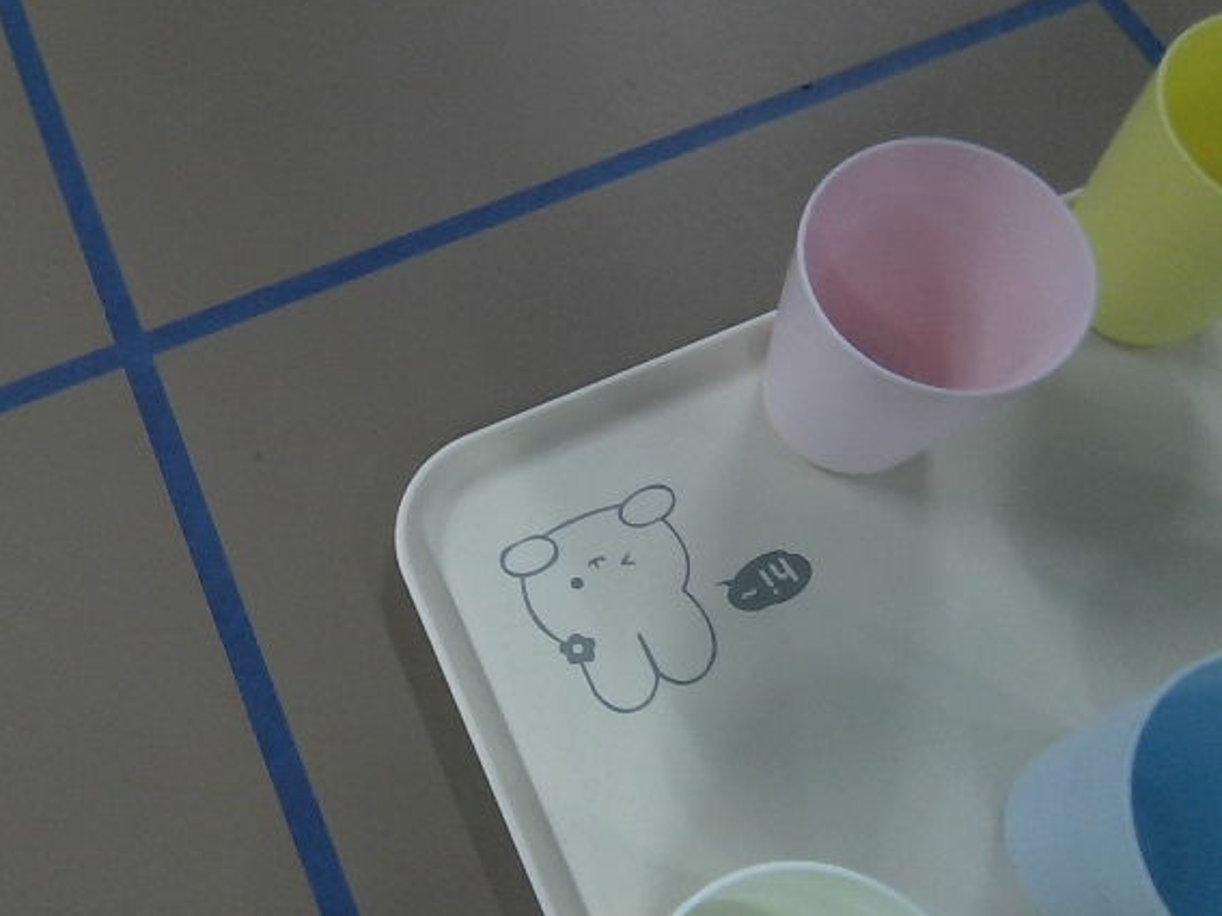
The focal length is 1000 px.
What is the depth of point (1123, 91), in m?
0.382
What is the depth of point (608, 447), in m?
0.328
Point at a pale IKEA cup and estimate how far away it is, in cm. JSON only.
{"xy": [942, 281], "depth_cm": 30.5}
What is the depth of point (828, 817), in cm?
29.0
